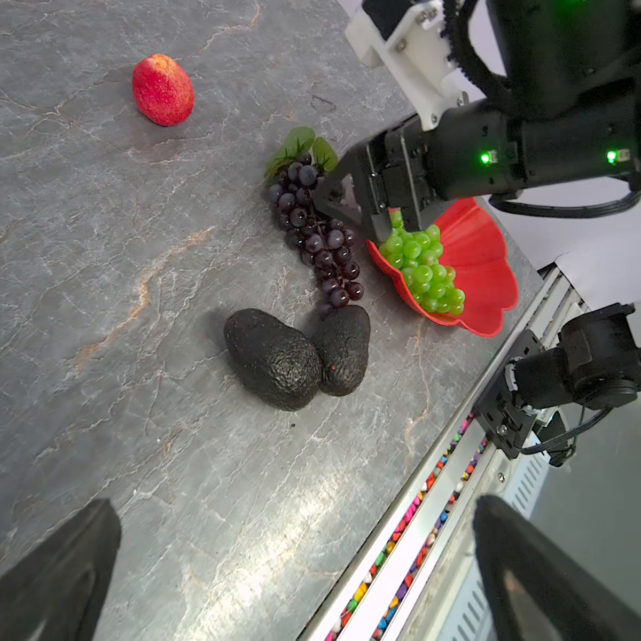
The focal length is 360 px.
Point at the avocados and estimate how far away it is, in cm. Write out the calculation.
Pixel: (343, 350)
Edges: (340, 307), (340, 396)
Size in the image = 396 - 307 = 89 px
Actual size ≈ 7.8 cm
Depth = focal length × actual size / size in the image = 360 × 7.8 / 89 = 31.6 cm
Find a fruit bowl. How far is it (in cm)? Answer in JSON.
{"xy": [479, 260], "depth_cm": 49.7}
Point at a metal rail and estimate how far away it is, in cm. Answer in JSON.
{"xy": [407, 533], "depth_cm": 33.1}
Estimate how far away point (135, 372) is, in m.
0.275
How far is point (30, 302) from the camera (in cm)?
26.2
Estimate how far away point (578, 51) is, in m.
0.147
